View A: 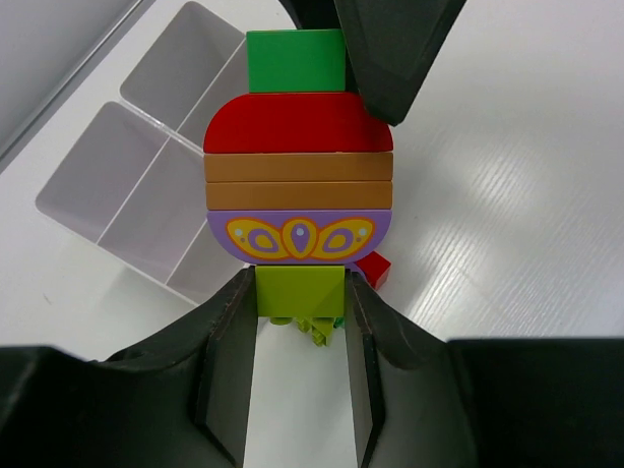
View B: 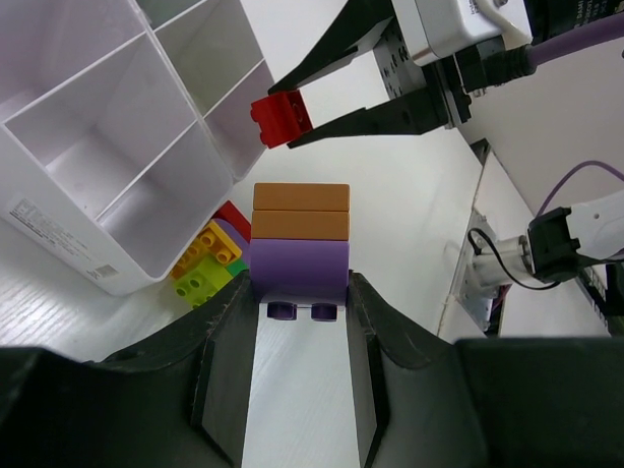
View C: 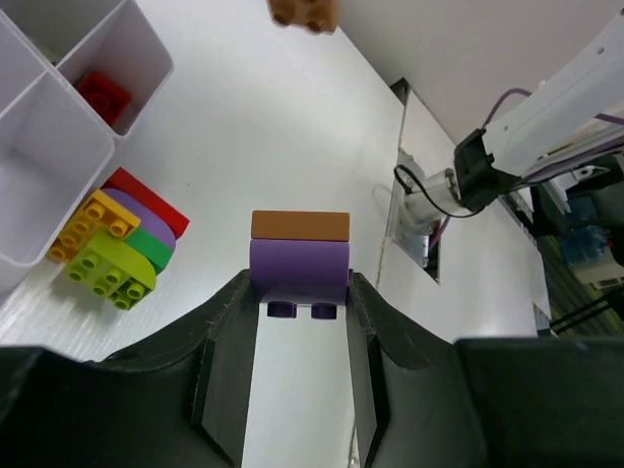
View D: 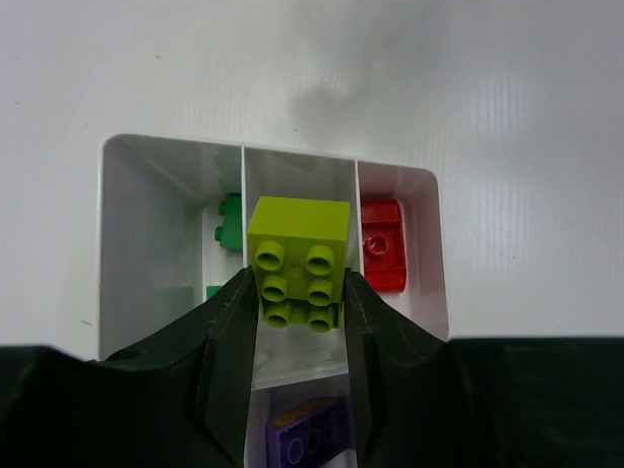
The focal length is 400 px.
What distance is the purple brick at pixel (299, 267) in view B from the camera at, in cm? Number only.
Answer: 12.7
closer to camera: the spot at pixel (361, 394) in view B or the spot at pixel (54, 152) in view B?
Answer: spot at pixel (361, 394) in view B
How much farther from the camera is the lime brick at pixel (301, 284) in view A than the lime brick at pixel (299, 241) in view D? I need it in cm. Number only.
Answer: 2.0
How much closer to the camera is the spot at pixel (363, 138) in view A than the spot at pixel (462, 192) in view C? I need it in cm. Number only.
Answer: 41.4
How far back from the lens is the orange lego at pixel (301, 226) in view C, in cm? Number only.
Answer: 12.8
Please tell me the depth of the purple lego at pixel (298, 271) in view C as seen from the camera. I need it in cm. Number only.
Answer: 12.8
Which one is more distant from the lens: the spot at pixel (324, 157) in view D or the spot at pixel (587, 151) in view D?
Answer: spot at pixel (587, 151) in view D
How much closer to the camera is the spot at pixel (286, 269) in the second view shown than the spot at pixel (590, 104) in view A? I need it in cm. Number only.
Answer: 21.0
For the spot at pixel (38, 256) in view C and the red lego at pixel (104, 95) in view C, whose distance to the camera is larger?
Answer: red lego at pixel (104, 95) in view C
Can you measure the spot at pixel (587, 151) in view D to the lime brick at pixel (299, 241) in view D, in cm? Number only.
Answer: 26.7
